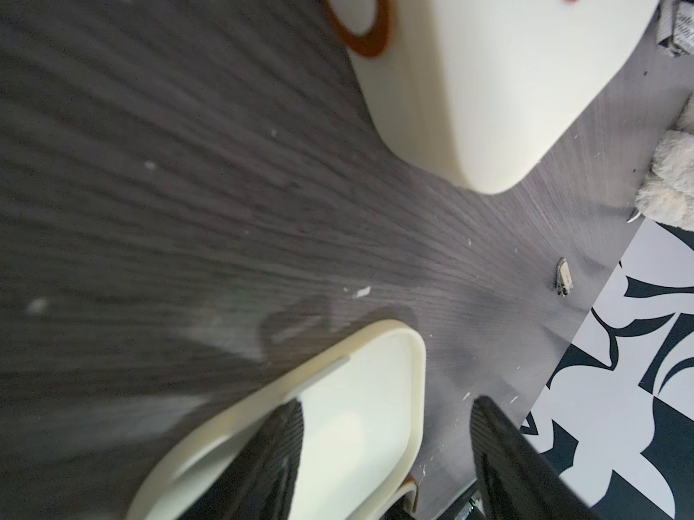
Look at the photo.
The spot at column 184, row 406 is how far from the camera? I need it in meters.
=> 0.078 meters
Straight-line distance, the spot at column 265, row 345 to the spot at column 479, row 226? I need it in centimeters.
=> 10.2 centimeters
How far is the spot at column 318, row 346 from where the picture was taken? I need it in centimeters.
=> 9.8 centimeters
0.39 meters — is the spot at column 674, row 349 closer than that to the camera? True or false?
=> False
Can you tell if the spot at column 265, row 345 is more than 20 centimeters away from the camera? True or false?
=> False
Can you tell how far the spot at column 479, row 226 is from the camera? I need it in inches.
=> 5.1 inches
